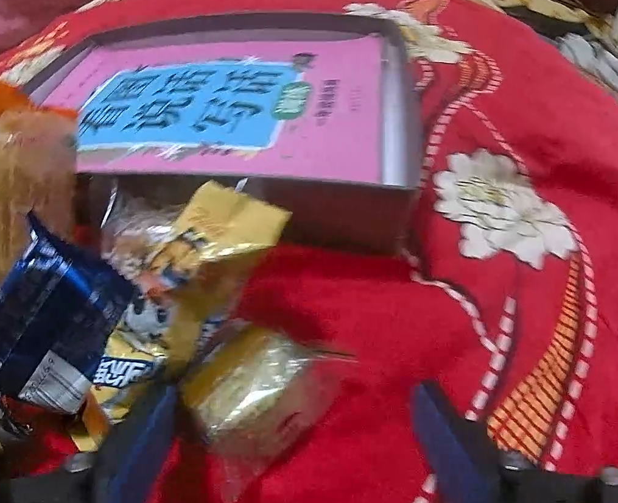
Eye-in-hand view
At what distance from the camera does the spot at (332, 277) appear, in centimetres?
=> I'd estimate 15.3 cm.
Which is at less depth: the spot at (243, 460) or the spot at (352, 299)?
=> The spot at (243, 460).
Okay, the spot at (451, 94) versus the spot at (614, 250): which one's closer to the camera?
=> It looks like the spot at (614, 250) is nearer.
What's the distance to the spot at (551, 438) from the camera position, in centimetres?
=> Roughly 10.8 cm from the viewpoint.
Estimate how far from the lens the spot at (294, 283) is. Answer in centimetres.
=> Its depth is about 15.0 cm.
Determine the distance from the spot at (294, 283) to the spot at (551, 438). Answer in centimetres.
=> Around 12.2 cm, point to point.
